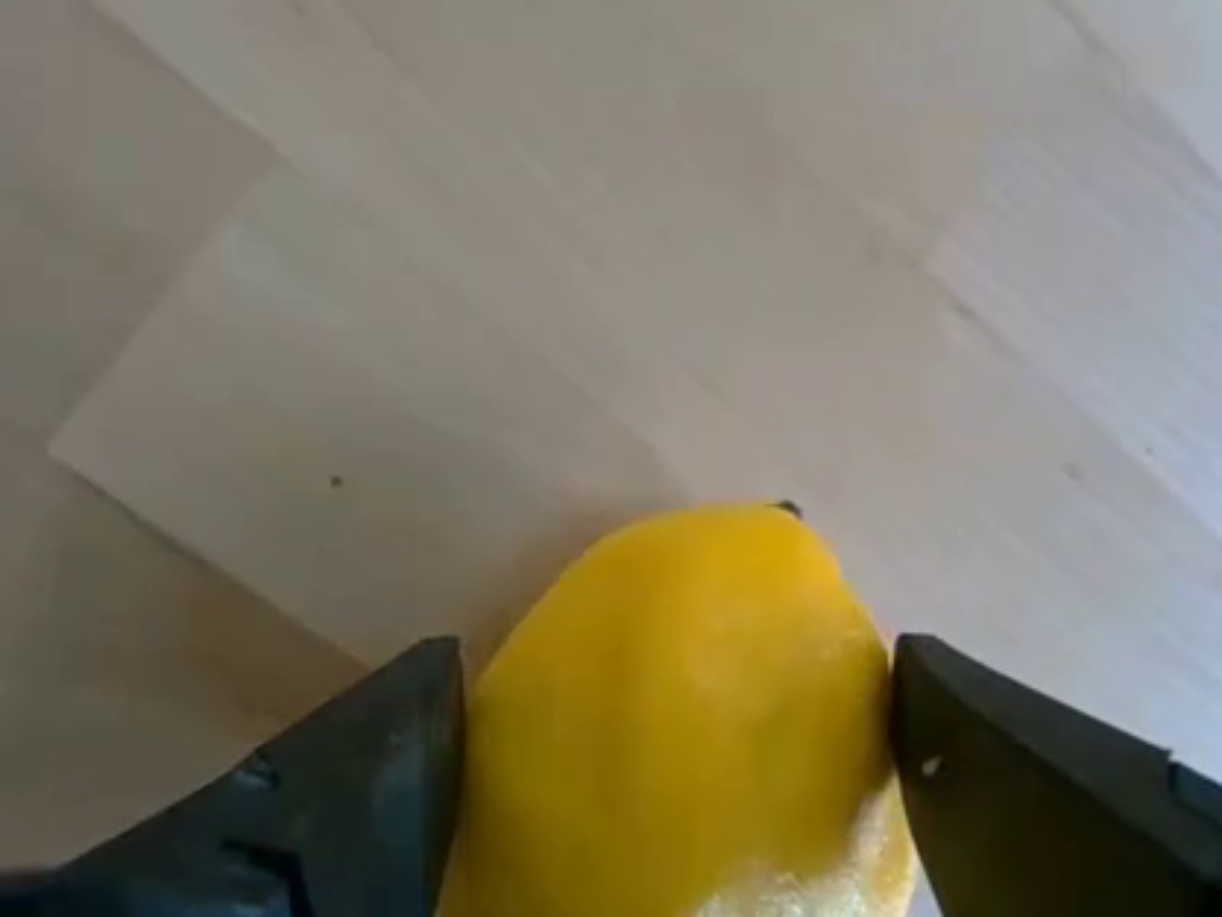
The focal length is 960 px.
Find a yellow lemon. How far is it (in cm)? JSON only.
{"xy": [681, 871], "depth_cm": 8.8}
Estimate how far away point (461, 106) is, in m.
0.12
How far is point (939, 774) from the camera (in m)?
0.10
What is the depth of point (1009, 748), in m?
0.08
